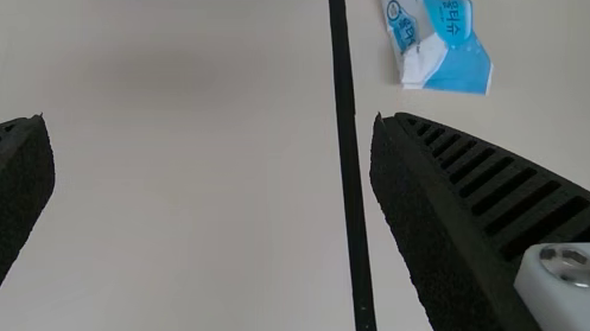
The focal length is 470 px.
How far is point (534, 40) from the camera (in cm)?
51.2
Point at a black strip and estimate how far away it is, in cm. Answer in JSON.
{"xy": [337, 18], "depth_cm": 52.2}
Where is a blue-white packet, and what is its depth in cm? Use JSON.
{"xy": [441, 56], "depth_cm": 45.1}
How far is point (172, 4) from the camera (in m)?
0.527
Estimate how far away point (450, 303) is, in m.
0.075
